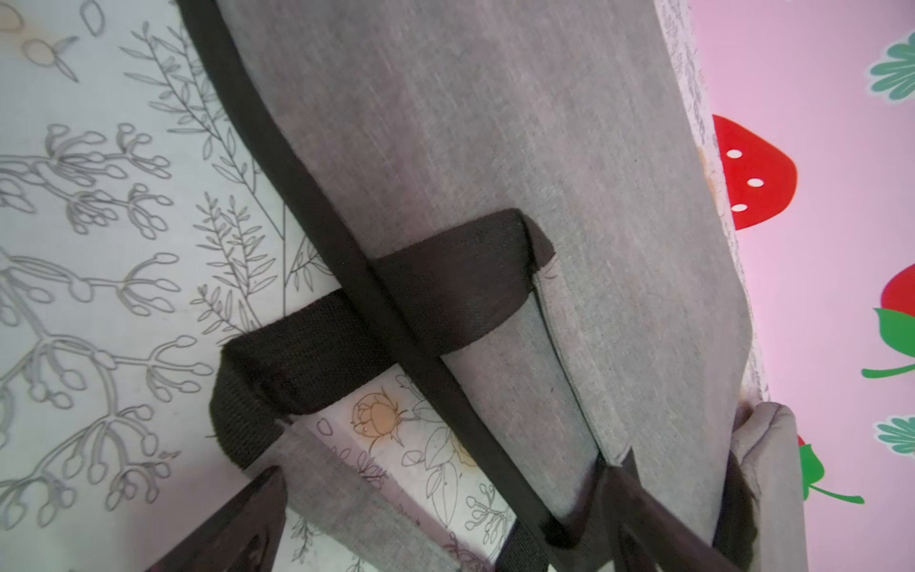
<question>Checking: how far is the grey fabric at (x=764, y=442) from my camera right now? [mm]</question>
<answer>287</answer>
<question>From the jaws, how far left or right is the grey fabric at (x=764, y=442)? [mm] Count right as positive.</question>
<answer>287</answer>
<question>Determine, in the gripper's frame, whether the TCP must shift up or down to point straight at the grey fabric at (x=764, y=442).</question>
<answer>down</answer>
